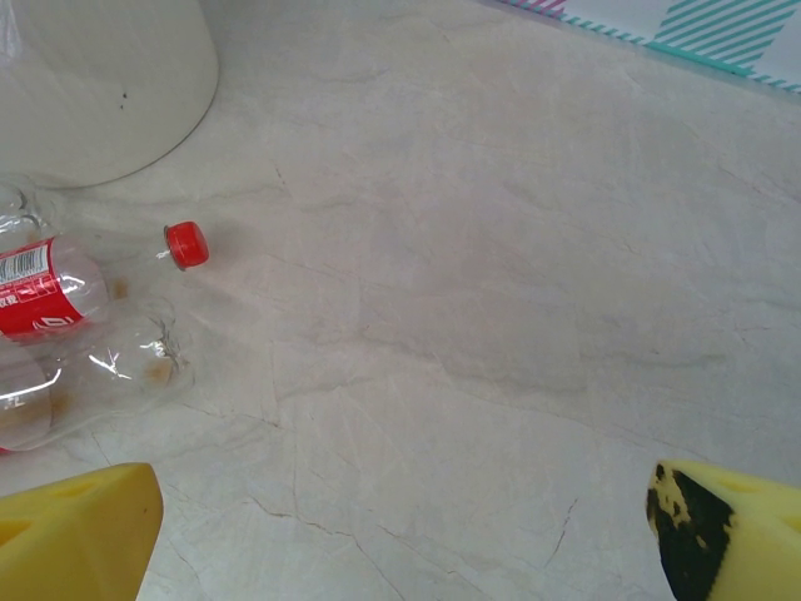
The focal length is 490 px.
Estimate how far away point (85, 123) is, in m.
0.342
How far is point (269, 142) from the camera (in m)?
0.409
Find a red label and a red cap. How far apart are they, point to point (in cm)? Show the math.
Red label: pixel (34, 306), depth ≈ 30.0 cm
Red cap: pixel (188, 244), depth ≈ 32.5 cm
Gap in the image plane ≈ 9.4 cm
Depth gap = 32.5 − 30.0 = 2.5 cm
Distance = √(gap in the image plane² + depth gap²) = √(9.4² + 2.5²) = 9.7 cm
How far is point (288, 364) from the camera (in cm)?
33.3
